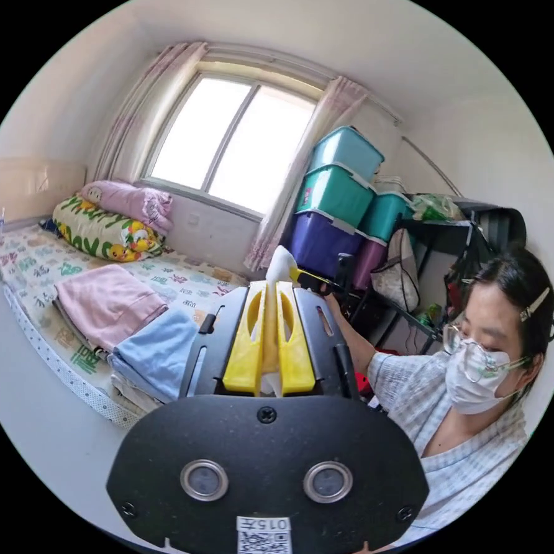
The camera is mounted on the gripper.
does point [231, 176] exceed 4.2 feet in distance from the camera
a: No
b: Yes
b: Yes
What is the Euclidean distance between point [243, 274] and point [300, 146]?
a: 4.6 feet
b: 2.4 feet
a: 4.6 feet
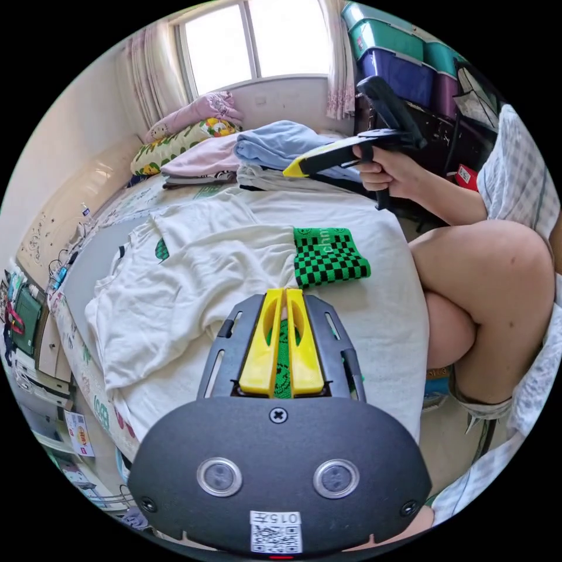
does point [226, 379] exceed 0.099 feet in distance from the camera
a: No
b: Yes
b: Yes
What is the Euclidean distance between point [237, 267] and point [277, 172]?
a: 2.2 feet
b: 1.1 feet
b: 1.1 feet
